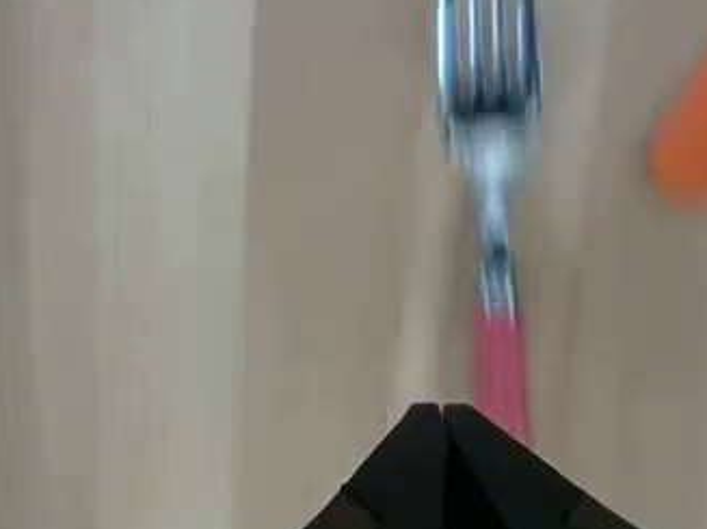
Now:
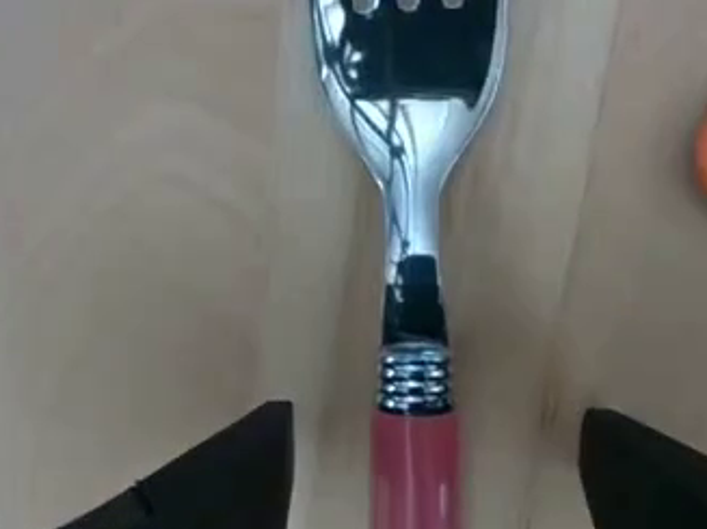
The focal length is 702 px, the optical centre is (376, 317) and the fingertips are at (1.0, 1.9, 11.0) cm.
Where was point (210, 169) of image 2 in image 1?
[375, 179]
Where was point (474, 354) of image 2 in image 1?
[531, 283]
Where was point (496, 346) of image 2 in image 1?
[543, 278]
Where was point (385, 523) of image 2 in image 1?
[485, 365]
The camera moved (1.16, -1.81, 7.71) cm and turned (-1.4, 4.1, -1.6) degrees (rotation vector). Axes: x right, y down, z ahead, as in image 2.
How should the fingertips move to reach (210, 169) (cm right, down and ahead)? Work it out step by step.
In image 1: (375, 179)
Lens distortion: small
Without the rotation = (375, 179) rotated by (1.4, -4.1, 1.6) degrees = (329, 160)
Parallax in x = 329 − 210 = 119 px
Pixels from centre = 329 − 376 = -47 px
Depth = (focal length × move right − pixels from centre × move ahead) / parallax = (702 × 1.16 − (-47) × 7.71) / 119 = (814.32 − (-362.37)) / 119 = 1176.69 / 119 = 9.9 cm
Right of the camera = (x − centre x) × depth / focal length = (210 − 376) × 9.9 / 702 = -2.3 cm
Down from the camera = (y − centre y) × depth / focal length = (169 − 317) × 9.9 / 702 = -2.1 cm
From the fingertips = (right, down, depth) − fingertips = (-2.3, -2.1, 9.9) − (1.0, 1.9, 11.0) = (-3.3, -4.0, -1.1) cm
Between the fingers? no
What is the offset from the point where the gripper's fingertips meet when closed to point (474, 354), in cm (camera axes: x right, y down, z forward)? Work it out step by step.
In image 1: (531, 283)
Lens distortion: small
Without the rotation = (531, 283) rotated by (1.4, -4.1, 1.6) degrees = (480, 270)
Parallax in y = 270 − 354 = -84 px
Pixels from centre = 270 − 317 = -47 px
Depth = (focal length × move down − pixels from centre × move ahead) / parallax = (702 × (-1.81) − (-47) × 7.71) / (-84) = (-1270.62 − (-362.37)) / (-84) = -908.25 / (-84) = 10.8 cm
Right of the camera = (x − centre x) × depth / focal length = (474 − 376) × 10.8 / 702 = 1.5 cm
Down from the camera = (y − centre y) × depth / focal length = (354 − 317) × 10.8 / 702 = 0.6 cm
From the fingertips = (right, down, depth) − fingertips = (1.5, 0.6, 10.8) − (1.0, 1.9, 11.0) = (0.5, -1.3, -0.2) cm
Between the fingers? maybe
